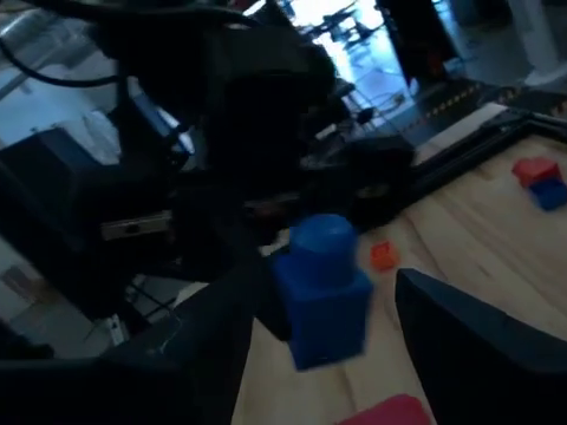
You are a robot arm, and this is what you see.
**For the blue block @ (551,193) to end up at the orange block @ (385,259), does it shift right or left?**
left

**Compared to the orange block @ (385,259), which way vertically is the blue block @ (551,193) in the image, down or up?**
up

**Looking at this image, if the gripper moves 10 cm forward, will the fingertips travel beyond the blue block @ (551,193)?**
no

